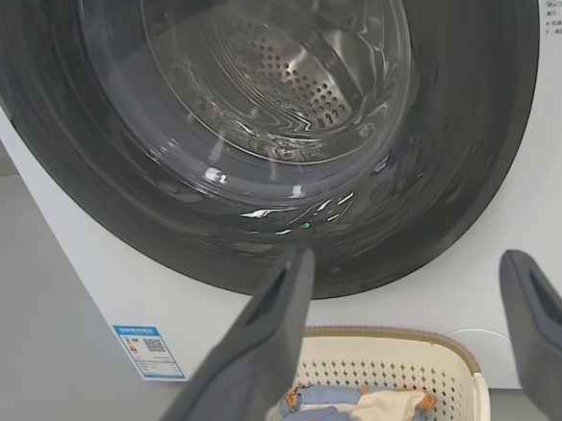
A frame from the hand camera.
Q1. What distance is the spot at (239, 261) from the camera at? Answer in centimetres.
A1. Its depth is about 51.0 centimetres.

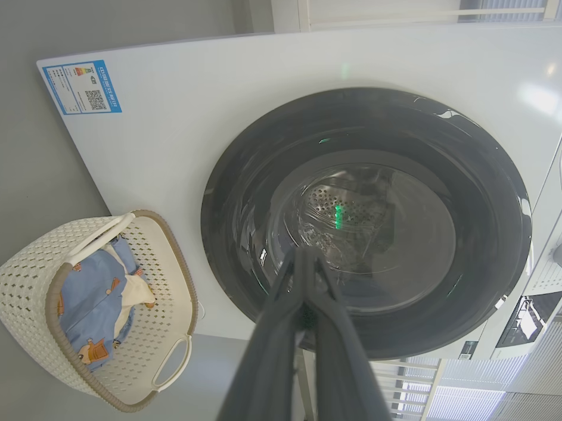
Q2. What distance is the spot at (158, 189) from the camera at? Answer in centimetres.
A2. Its depth is about 49.2 centimetres.

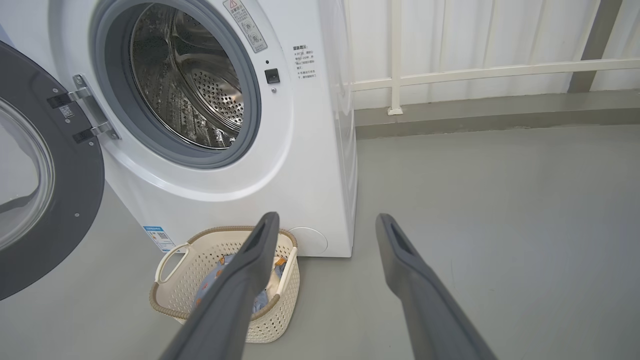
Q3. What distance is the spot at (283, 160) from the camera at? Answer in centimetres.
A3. Its depth is about 48.0 centimetres.

